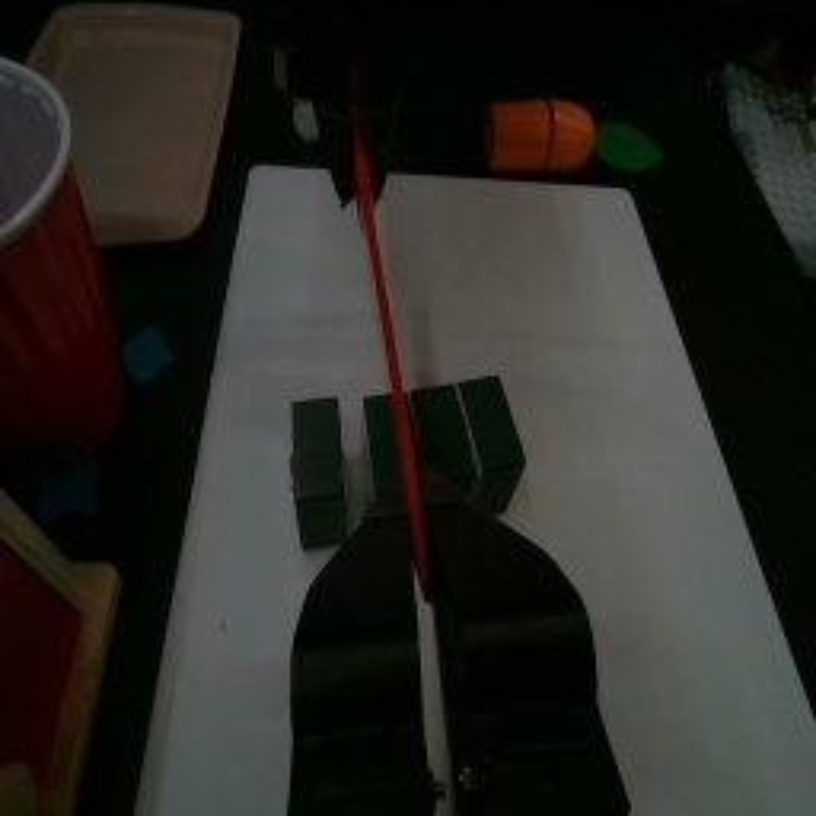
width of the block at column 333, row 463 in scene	19mm
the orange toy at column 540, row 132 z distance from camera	346mm
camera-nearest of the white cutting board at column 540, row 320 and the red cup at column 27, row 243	The red cup
